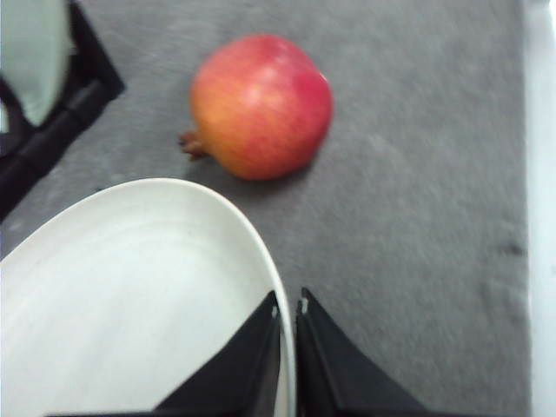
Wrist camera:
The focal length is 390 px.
To drag the white plate near <134, 286> across to the pomegranate, does it go up or down in the image?
[a] up [b] down
[a]
Which side of the image would the white plate near <134, 286> move toward on its way to the pomegranate, the left or the right?
[a] right [b] left
[a]
Considering only width, is the pomegranate narrow enough to pass between fingers opened to 6.8in?
[a] No [b] Yes
[b]
